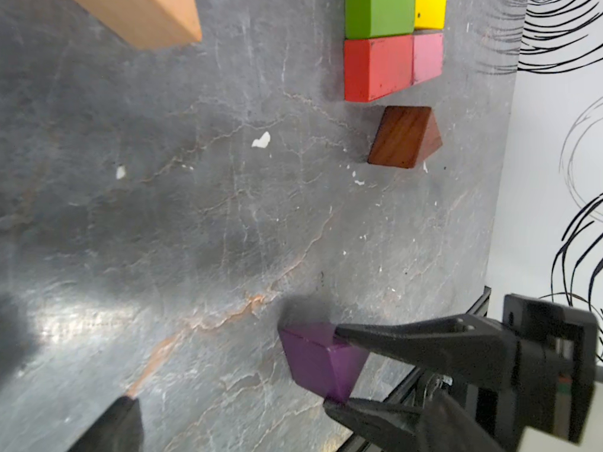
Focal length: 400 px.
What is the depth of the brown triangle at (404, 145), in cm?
25.4
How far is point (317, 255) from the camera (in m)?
0.214
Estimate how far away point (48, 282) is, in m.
0.104
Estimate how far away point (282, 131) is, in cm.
17.6
